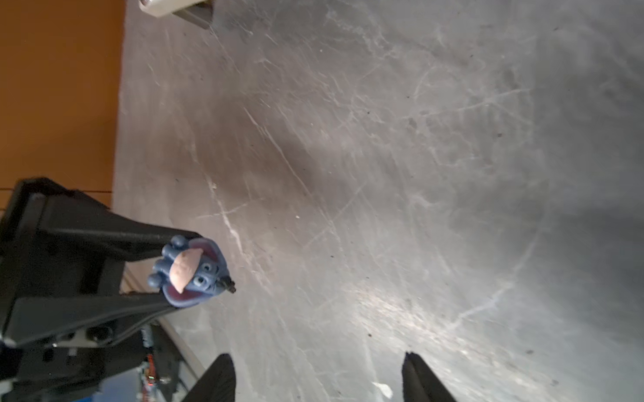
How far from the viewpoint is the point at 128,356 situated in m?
0.405

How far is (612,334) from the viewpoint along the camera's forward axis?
121mm

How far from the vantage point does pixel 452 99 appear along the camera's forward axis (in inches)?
6.38

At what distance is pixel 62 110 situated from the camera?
21.36 inches

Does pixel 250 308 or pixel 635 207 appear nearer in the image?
pixel 635 207

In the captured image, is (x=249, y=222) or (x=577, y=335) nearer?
(x=577, y=335)

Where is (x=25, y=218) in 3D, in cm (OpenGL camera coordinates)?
(-16.2, -0.9, -15.7)

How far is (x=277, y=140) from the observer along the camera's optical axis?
258 millimetres

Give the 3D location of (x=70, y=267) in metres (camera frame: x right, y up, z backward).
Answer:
(-0.148, -0.036, -0.169)

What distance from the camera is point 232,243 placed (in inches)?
11.96

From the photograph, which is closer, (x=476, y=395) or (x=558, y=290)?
(x=558, y=290)

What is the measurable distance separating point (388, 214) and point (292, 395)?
0.168 metres

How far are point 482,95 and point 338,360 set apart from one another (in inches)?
7.24

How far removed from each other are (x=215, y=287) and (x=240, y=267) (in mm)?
148

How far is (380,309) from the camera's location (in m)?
0.190

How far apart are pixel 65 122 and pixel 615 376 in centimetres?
77.2

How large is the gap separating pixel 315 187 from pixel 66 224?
6.01 inches

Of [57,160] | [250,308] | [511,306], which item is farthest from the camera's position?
[57,160]

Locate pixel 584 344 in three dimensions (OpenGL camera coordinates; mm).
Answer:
(112, -57, -126)

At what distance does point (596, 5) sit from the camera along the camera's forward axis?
0.409ft

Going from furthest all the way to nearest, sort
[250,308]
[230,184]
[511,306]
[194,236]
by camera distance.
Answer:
[230,184]
[250,308]
[194,236]
[511,306]

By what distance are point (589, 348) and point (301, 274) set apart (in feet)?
0.561

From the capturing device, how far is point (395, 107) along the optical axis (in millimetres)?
184
